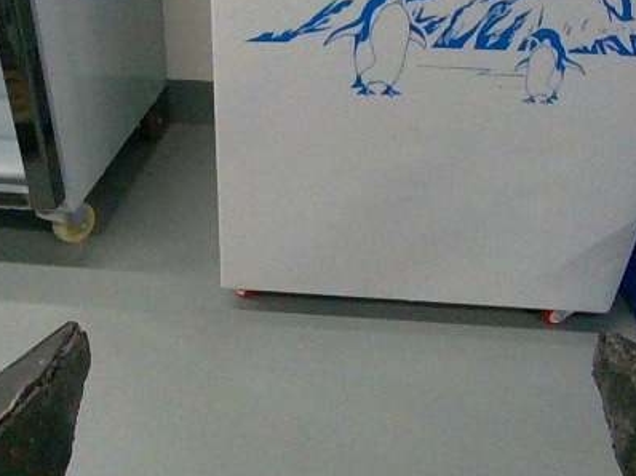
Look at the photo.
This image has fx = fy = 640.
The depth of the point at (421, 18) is 633 millimetres.
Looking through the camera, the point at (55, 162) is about 777 millimetres away.
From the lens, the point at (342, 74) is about 667 millimetres away.
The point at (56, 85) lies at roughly 756 millimetres from the camera.
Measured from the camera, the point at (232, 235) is 788 millimetres away.
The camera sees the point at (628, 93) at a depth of 666 millimetres.
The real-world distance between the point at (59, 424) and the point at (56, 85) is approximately 756 millimetres.
